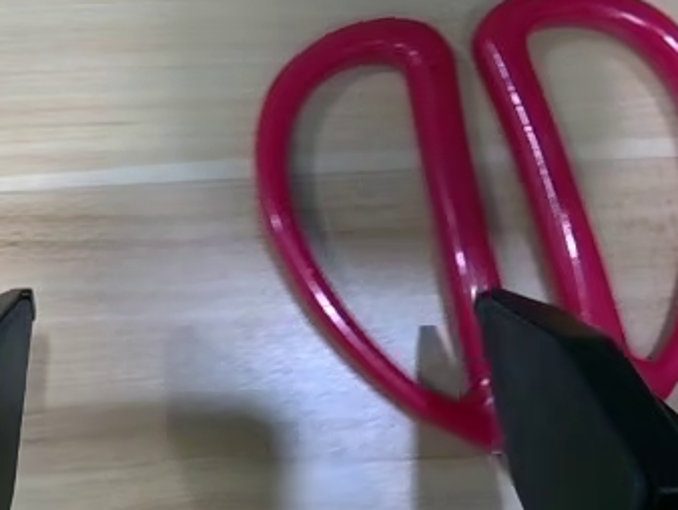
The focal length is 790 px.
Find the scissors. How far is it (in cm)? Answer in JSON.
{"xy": [410, 47], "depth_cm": 15.5}
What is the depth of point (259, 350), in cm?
15.4
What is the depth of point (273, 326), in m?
0.155
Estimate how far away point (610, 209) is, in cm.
15.8
